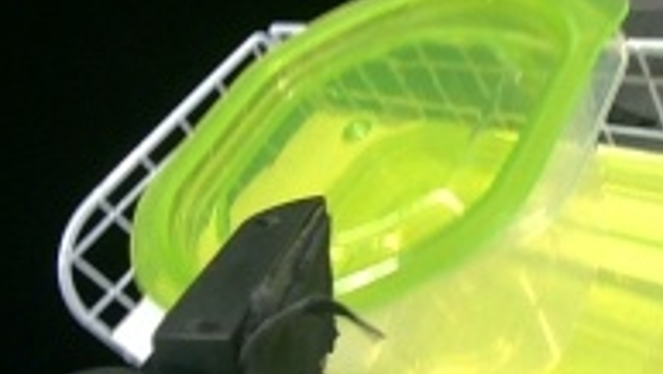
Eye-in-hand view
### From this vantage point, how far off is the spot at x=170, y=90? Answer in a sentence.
The spot at x=170, y=90 sits about 1.24 meters away.

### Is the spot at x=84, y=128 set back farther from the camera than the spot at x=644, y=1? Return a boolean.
false

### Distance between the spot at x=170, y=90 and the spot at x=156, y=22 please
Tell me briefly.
0.11 meters

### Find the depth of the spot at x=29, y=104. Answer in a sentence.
That's 1.14 meters.

